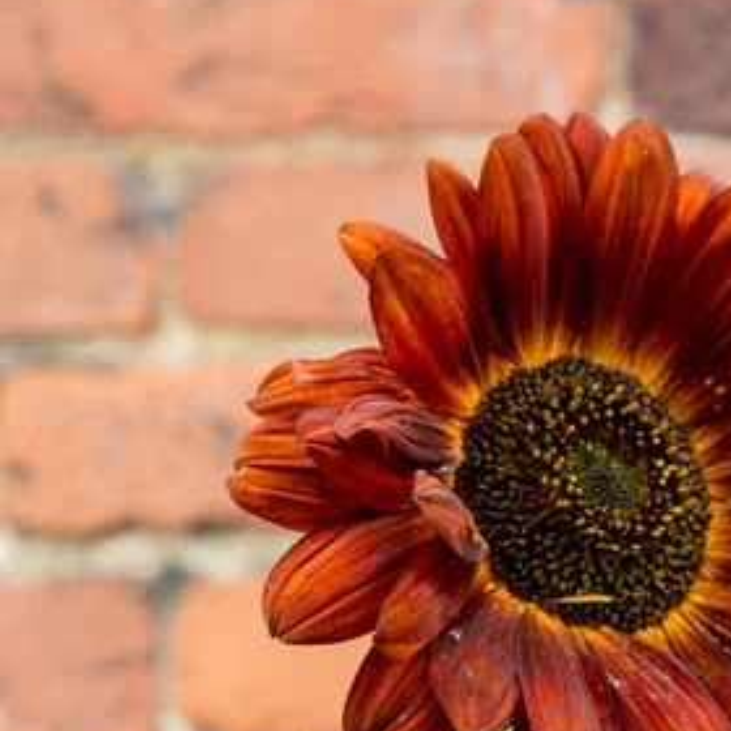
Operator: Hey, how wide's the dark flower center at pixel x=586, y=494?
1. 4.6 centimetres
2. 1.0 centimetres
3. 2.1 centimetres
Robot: 1
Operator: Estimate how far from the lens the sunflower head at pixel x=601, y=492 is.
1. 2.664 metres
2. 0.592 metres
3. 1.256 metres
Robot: 2
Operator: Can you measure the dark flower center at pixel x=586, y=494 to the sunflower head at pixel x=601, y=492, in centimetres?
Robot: 0.5 centimetres
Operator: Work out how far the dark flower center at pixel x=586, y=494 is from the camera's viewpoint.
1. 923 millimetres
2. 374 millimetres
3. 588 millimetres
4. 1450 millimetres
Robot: 3
